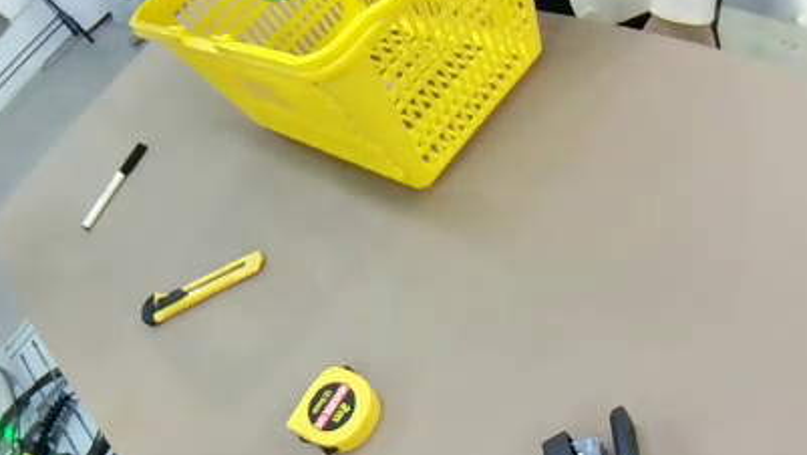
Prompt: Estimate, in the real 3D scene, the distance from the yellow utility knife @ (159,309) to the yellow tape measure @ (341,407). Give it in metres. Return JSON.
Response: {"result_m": 0.268}

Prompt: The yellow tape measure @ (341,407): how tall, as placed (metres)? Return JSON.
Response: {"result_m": 0.024}

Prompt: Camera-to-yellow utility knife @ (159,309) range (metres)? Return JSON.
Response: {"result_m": 0.709}

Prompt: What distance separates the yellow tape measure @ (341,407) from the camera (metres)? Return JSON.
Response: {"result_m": 0.518}

